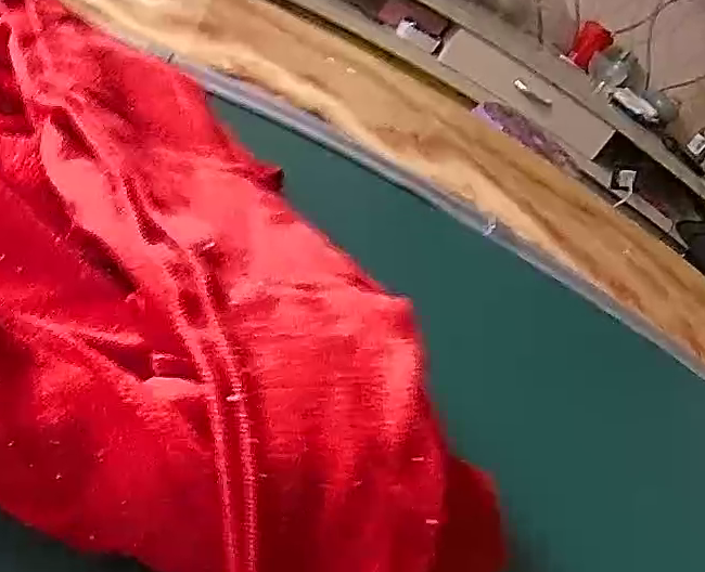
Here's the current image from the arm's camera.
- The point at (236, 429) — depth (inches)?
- 6.6 in
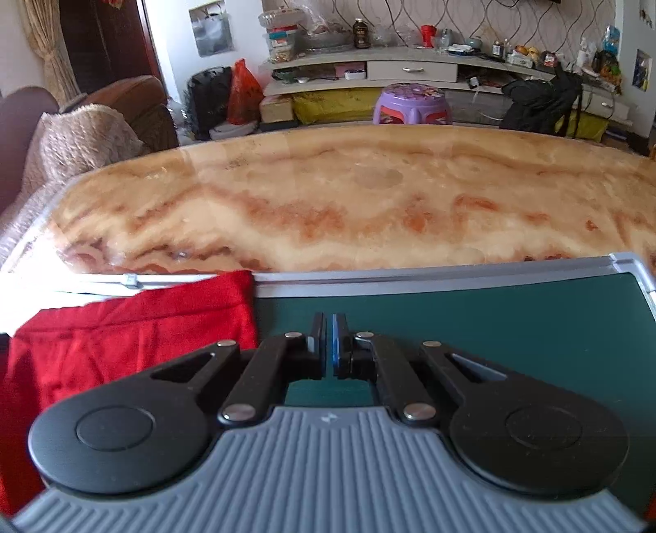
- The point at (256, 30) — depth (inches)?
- 54.4 in
